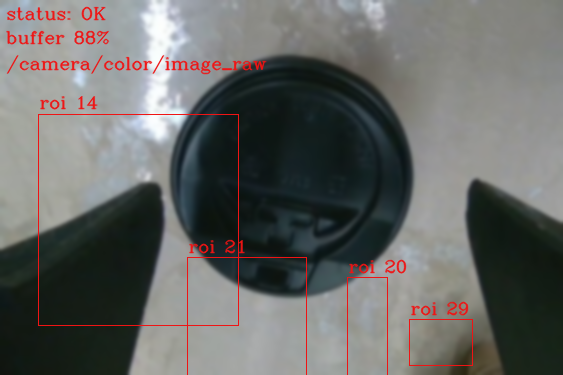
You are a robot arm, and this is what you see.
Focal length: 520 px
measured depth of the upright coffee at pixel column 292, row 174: 18.3 cm
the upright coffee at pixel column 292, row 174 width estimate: 8.7 cm
